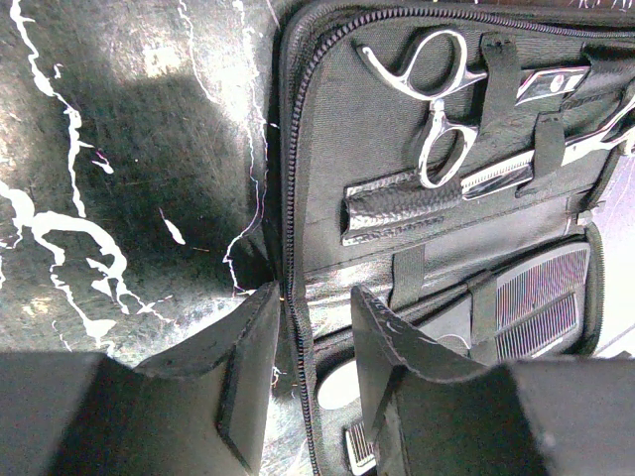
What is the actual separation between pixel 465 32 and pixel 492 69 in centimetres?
1.8

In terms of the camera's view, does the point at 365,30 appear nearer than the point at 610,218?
Yes

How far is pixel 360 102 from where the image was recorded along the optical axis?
12.5 cm

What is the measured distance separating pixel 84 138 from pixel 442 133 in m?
0.114

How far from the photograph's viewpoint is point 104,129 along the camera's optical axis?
3.88 inches

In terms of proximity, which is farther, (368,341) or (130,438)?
(368,341)

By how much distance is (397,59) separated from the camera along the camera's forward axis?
12.2cm

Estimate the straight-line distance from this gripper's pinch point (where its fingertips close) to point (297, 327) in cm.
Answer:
1.7

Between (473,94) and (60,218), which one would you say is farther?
(473,94)

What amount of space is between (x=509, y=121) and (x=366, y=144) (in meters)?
0.076

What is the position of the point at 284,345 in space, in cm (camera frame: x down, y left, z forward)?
(4.6, 1.5, 17.1)

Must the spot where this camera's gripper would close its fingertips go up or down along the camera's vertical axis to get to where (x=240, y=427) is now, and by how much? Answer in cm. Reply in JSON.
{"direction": "down", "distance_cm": 2.1}

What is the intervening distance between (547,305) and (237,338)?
0.764 feet

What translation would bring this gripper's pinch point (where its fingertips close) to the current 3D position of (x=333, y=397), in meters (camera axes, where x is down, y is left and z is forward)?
(0.054, -0.009, 0.033)

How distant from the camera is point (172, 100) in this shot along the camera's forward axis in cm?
10.3

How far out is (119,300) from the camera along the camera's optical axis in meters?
0.122

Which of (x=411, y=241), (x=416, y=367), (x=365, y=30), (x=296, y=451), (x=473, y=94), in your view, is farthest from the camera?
(x=296, y=451)

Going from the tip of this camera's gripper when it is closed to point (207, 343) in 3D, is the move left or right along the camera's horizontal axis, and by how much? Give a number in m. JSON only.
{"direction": "left", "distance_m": 0.023}

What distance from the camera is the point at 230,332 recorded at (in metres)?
0.092

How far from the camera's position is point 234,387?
0.251 feet

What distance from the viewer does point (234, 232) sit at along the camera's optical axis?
13.2 cm

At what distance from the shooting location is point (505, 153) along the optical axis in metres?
0.175

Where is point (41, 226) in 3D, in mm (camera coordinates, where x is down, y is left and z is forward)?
(-4, 74, 101)

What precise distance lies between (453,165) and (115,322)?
135 millimetres

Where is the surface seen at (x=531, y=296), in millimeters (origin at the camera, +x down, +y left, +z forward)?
(33, -130, 234)

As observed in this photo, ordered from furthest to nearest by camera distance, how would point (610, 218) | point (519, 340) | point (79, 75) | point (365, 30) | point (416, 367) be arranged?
point (610, 218) → point (519, 340) → point (365, 30) → point (79, 75) → point (416, 367)

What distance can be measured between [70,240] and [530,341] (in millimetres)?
260
